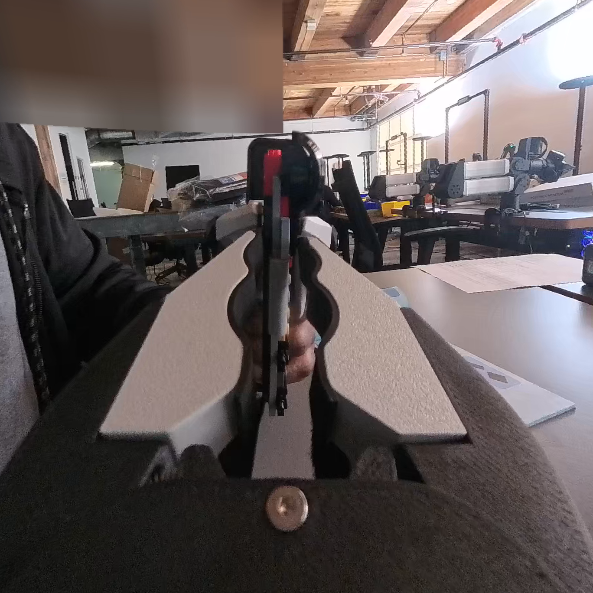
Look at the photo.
Prompt: 20 centimetres — is pixel (358,304) closer than that to the camera? (Y/N)
Response: Y

Prompt: 40 centimetres — is pixel (318,466) closer than that to the camera? (Y/N)
Response: Y

Prompt: 4 centimetres — is pixel (110,528) closer than that to the camera? (Y/N)
Response: N

Prompt: 550 centimetres — is pixel (177,239) closer than that to the camera? (Y/N)
Response: Y

